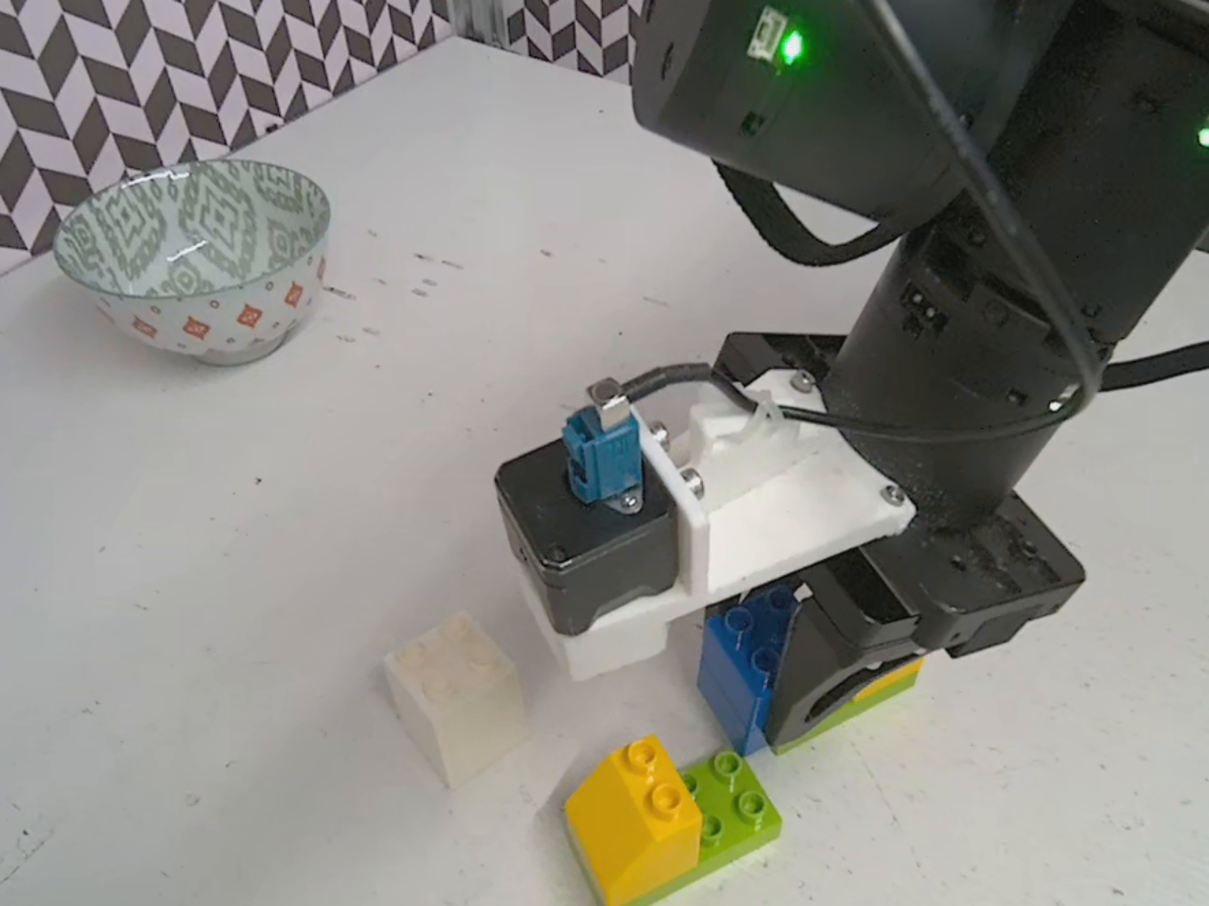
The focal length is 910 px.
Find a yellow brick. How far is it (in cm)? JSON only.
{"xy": [629, 811], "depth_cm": 26.4}
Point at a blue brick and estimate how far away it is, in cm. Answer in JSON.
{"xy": [739, 663], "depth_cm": 29.4}
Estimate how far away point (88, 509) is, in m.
0.376
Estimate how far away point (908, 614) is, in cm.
22.5
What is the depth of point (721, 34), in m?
0.156
